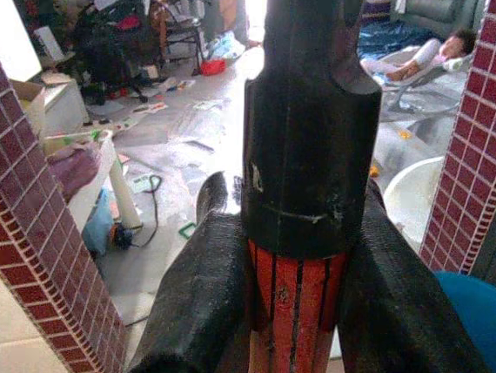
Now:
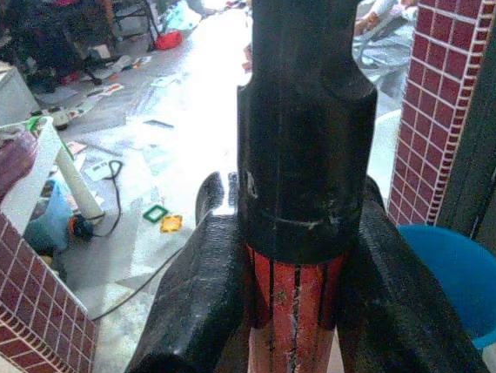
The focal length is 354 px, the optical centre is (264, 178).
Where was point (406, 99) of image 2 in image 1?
[451, 151]
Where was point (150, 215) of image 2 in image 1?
[185, 232]
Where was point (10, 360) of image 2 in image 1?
[57, 353]
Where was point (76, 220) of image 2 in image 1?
[116, 228]
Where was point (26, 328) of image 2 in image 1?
[77, 325]
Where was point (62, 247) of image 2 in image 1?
[102, 252]
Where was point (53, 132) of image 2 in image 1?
[111, 144]
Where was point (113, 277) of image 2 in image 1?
[146, 287]
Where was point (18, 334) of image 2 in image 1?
[71, 328]
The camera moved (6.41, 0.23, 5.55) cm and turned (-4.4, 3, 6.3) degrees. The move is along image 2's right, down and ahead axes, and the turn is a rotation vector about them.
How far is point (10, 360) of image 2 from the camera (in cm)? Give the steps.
Same point in image 1: (57, 353)
Lens distortion: small
With the camera's turn undone = (57, 353) rotated by (4.4, -3, -6.3) degrees = (59, 347)
Shift in x = 59 - 10 = 49 px
Pixels from centre = 59 - 264 = -205 px
Depth = (focal length * move right - pixels from centre * move ahead) / shift = (354 * 6.41 - (-205) * 5.55) / 49 = (2269.14 - (-1137.75)) / 49 = 3406.89 / 49 = 69.5 cm
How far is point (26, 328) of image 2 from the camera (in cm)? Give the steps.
Same point in image 1: (77, 325)
Lens distortion: small
With the camera's turn undone = (77, 325) rotated by (4.4, -3, -6.3) degrees = (75, 318)
Shift in x = 75 - 26 = 49 px
Pixels from centre = 75 - 264 = -189 px
Depth = (focal length * move right - pixels from centre * move ahead) / shift = (354 * 6.41 - (-189) * 5.55) / 49 = (2269.14 - (-1048.95)) / 49 = 3318.09 / 49 = 67.7 cm
